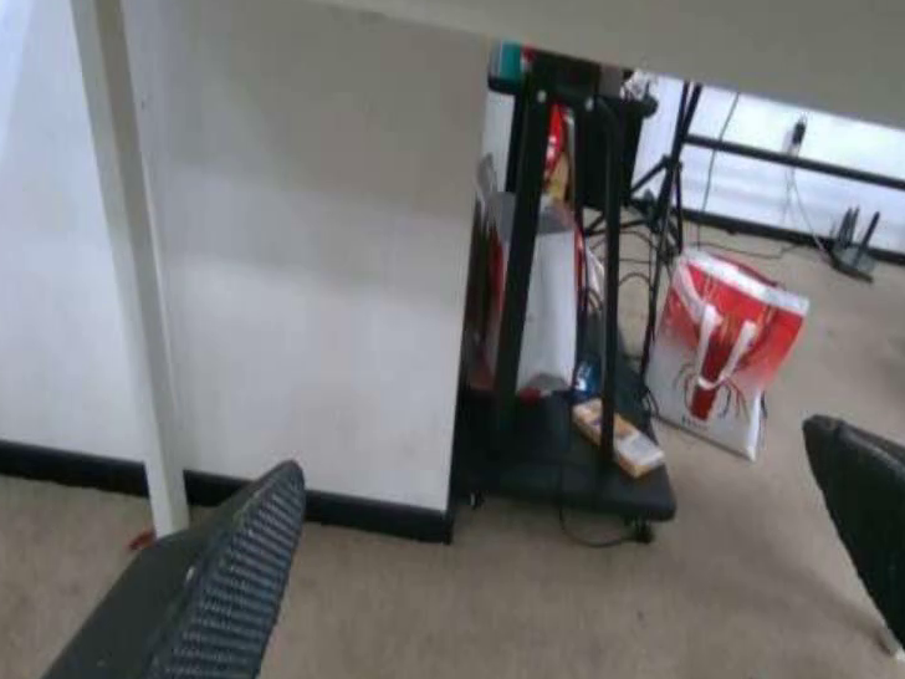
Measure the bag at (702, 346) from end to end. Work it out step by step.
True size ≈ 26.6 cm
Edges: (656, 330), (774, 371)
Apparent size = √((774 − 656)² + (371 − 330)²) = 125 px
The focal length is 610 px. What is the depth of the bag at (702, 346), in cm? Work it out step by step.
Depth = focal length × true size ÷ apparent size = 610 × 26.6 ÷ 125 = 129.8 cm
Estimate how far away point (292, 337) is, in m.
0.90
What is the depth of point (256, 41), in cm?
74.7
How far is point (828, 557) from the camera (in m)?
1.21
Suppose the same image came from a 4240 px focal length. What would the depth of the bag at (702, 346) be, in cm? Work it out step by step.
Depth = focal length × true size ÷ apparent size = 4240 × 26.6 ÷ 125 = 902.3 cm
